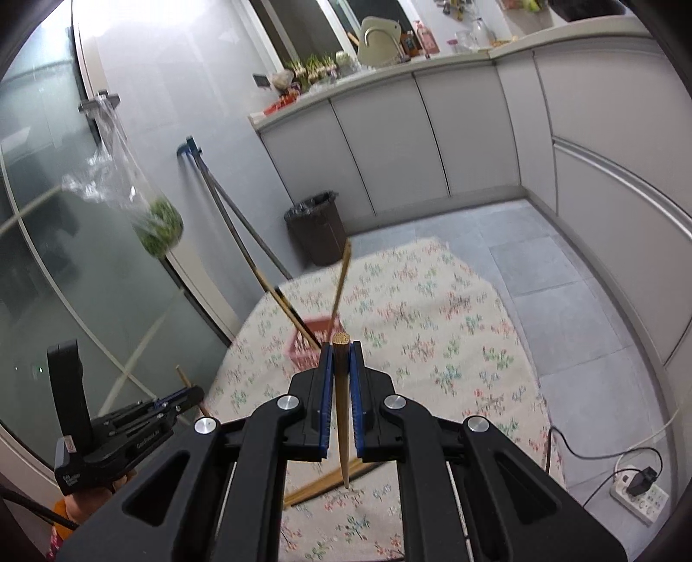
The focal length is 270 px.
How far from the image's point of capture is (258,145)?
1.152 meters

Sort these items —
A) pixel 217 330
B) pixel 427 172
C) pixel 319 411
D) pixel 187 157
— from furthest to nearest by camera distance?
pixel 427 172 → pixel 187 157 → pixel 217 330 → pixel 319 411

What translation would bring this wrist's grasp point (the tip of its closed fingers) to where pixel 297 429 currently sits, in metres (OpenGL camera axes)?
(-0.014, -0.006, 0.059)

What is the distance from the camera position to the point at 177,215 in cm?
42.2

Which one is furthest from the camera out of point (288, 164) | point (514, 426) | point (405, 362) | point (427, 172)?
point (288, 164)

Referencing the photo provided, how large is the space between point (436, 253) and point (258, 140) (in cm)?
108.0

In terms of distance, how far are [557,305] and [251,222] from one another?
1.160 metres

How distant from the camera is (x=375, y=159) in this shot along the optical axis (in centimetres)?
116.9

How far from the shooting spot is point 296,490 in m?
0.288

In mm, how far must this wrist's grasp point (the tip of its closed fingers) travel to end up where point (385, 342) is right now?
342

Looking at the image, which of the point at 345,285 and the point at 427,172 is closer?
the point at 345,285

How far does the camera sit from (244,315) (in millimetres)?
903

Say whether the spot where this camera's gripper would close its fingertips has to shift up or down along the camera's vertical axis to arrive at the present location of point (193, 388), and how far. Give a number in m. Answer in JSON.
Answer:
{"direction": "down", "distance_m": 0.066}

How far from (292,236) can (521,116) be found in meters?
1.250

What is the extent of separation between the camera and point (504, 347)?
0.336 metres

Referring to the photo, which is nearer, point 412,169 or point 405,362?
point 405,362

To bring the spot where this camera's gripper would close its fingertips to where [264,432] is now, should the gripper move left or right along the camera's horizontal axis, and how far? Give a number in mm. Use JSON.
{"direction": "left", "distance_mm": 22}

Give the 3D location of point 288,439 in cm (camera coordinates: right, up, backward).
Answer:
(-1.5, -4.4, -6.6)

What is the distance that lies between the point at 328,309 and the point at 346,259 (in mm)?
230

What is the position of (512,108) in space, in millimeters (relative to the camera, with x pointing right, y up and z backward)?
(760, 786, -800)

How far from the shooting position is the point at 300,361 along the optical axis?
37.5 cm

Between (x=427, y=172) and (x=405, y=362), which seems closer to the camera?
(x=405, y=362)

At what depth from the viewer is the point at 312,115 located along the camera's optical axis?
42.14 inches

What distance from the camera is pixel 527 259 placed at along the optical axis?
805mm

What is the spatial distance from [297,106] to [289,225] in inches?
24.05

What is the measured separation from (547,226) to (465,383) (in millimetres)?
981

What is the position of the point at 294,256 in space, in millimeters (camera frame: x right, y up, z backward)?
(-236, 150, -1326)
